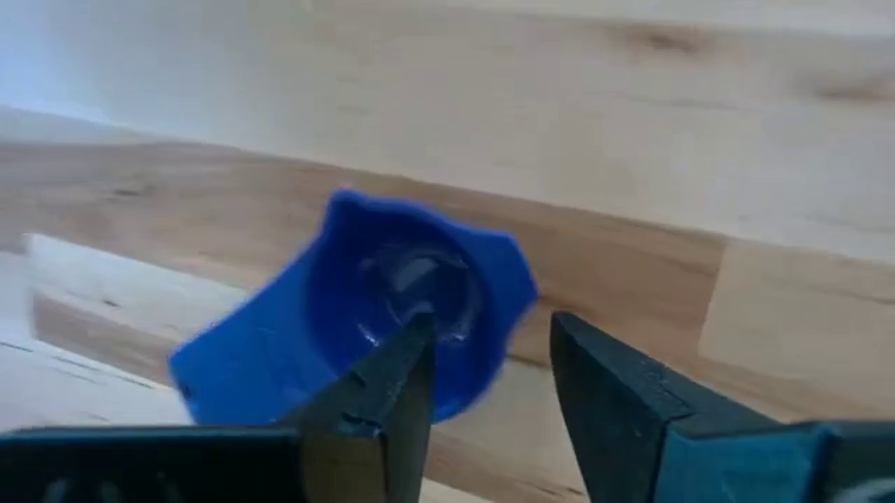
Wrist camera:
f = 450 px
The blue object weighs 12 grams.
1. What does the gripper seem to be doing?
It seems to be reaching for the blue, hollow object on the wooden surface.
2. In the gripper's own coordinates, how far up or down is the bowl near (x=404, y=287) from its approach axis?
Move 0.004 m up.
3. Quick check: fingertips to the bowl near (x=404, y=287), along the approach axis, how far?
0.016 m.
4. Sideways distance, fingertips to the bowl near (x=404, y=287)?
About 0.024 m left, I think.
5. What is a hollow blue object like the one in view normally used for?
Holding things
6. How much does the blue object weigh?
12 grams
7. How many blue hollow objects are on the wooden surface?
There is one blue hollow object on the wooden surface.
